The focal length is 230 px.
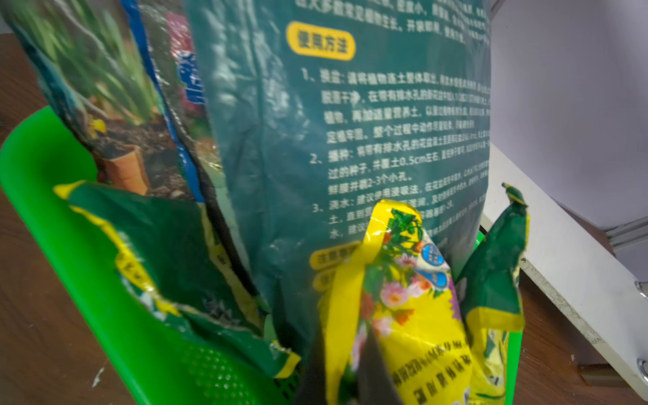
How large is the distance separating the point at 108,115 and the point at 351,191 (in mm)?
157

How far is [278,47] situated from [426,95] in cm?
7.5

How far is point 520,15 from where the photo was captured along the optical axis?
0.387 m

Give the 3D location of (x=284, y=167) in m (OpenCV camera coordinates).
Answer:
(-0.017, -0.012, 0.084)

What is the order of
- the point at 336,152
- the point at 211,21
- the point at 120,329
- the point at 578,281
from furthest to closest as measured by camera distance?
the point at 578,281
the point at 120,329
the point at 336,152
the point at 211,21

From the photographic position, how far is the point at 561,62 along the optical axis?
394mm

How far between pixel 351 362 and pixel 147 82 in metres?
0.172

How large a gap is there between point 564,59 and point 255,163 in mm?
575

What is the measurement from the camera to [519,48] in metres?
0.408

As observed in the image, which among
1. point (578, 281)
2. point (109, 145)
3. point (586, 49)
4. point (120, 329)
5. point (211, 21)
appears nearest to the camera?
point (211, 21)

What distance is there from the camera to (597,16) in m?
0.353

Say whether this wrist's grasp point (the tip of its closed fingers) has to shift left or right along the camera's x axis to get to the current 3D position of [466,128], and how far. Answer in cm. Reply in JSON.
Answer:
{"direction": "right", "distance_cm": 7.9}

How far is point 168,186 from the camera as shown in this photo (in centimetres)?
15.4

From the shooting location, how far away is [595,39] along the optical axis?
366 mm

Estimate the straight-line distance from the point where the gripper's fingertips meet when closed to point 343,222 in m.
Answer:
0.043

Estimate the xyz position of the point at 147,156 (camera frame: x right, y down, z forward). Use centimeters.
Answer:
(-12.0, -2.8, 14.9)

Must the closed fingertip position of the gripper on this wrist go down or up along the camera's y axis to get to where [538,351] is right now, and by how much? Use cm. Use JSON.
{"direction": "down", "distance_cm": 13.8}

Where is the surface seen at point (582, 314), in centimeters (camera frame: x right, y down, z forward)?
(31.4, 13.0, 28.2)

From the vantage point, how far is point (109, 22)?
123mm

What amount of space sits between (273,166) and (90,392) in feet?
0.741

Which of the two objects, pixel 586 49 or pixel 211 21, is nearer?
pixel 211 21

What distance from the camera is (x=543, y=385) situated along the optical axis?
285 millimetres

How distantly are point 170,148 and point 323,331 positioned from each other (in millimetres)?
148

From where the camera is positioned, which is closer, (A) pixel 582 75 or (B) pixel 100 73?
(B) pixel 100 73

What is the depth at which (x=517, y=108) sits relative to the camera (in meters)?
0.451

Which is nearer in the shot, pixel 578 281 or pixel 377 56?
pixel 377 56

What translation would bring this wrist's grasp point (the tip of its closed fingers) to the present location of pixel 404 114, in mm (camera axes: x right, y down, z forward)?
(30, -90, 12)
